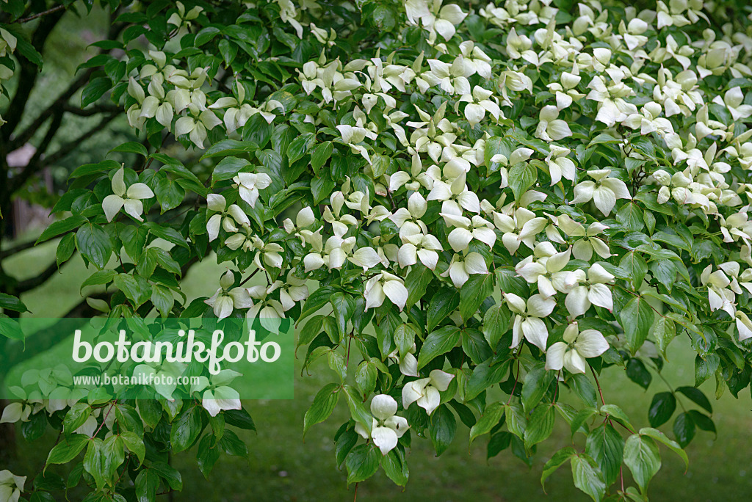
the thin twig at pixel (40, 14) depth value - 1129mm
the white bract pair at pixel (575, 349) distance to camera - 868mm
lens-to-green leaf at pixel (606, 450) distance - 851mm
